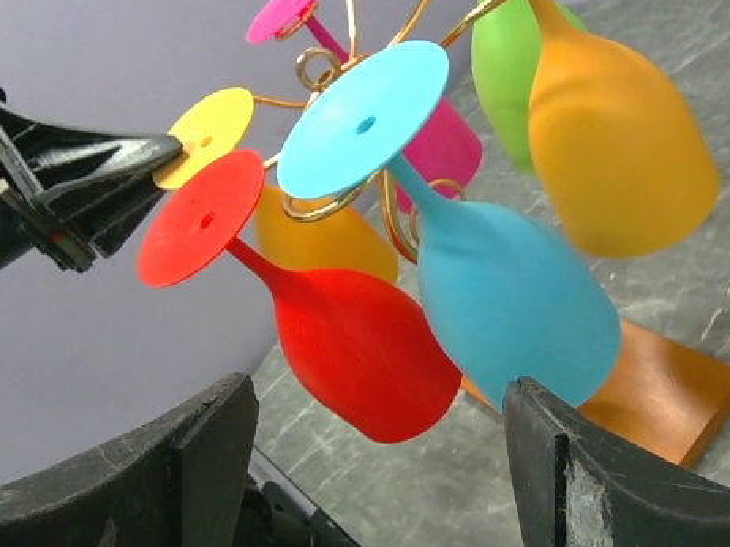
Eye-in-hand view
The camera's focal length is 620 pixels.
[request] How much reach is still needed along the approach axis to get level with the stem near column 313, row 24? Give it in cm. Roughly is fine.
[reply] 31 centimeters
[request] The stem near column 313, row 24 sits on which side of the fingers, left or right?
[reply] Left
